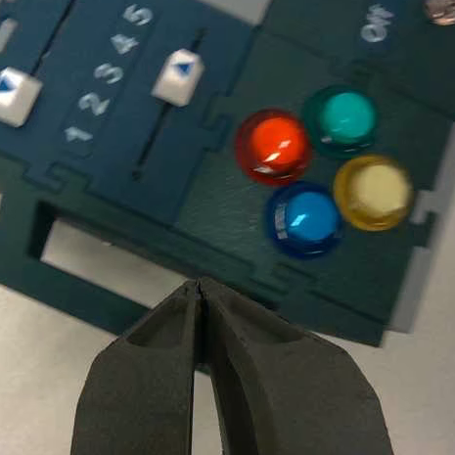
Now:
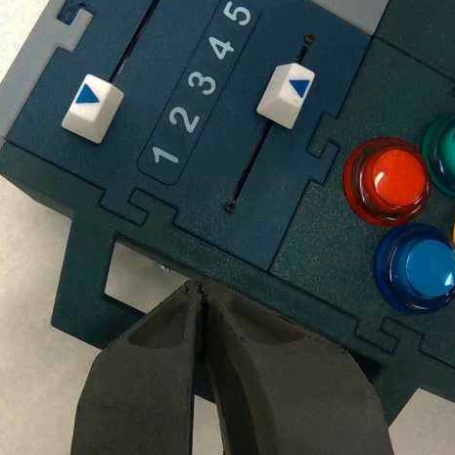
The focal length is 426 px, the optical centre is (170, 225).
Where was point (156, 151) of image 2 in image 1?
[71, 131]
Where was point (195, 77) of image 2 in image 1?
[104, 68]
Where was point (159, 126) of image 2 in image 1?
[73, 110]
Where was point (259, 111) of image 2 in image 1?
[154, 93]
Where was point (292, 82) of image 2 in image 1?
[177, 66]
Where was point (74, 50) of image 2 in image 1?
[2, 51]
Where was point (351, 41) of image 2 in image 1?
[238, 32]
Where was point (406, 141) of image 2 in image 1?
[289, 112]
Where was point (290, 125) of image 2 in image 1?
[182, 104]
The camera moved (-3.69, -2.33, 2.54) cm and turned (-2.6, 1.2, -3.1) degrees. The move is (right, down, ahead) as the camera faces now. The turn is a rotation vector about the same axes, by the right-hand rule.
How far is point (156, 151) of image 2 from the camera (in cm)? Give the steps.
Same point in image 1: (71, 131)
Lens distortion: small
Without the rotation = (71, 131) rotated by (2.6, -1.2, 3.1) degrees = (66, 104)
Disparity in x = 66 - 156 = -90 px
Pixels from centre = 66 - 170 = -104 px
Depth = (focal length × move right - pixels from centre × move ahead) / disparity = (426 × (-3.69) - (-104) × 2.54) / (-90) = (-1571.94 - (-264.16)) / (-90) = -1307.78 / (-90) = 14.5 cm
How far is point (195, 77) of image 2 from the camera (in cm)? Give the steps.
Same point in image 1: (104, 68)
Lens distortion: small
Without the rotation = (104, 68) rotated by (2.6, -1.2, 3.1) degrees = (103, 41)
Disparity in x = 103 - 195 = -92 px
Pixels from centre = 103 - 170 = -67 px
Depth = (focal length × move right - pixels from centre × move ahead) / disparity = (426 × (-3.69) - (-67) × 2.54) / (-92) = (-1571.94 - (-170.18)) / (-92) = -1401.76 / (-92) = 15.2 cm
